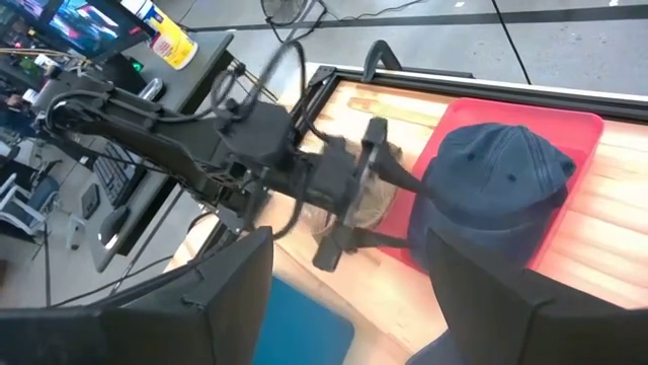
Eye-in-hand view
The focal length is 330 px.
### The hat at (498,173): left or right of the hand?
Right

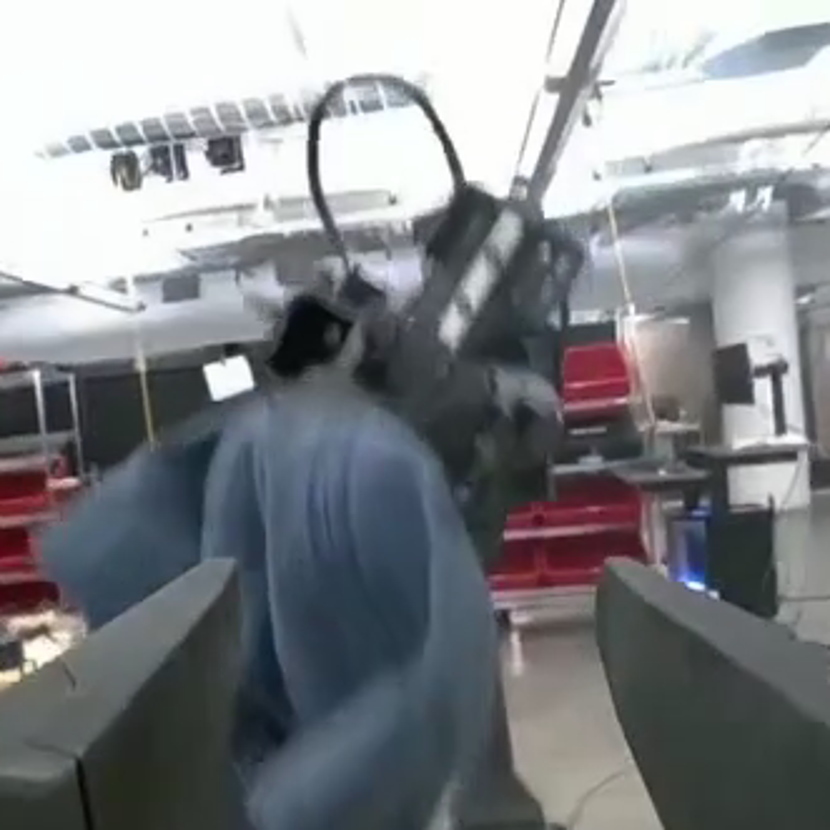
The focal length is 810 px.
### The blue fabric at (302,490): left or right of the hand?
Left

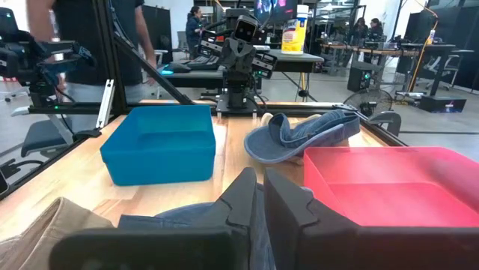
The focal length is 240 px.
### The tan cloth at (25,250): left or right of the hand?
Left

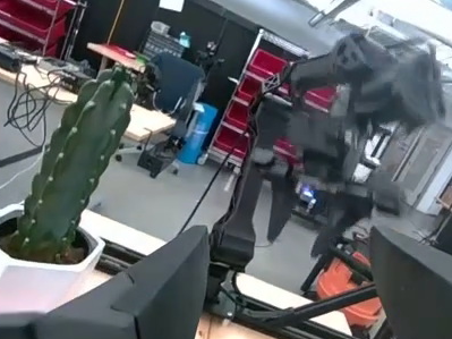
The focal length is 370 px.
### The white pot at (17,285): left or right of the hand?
Left

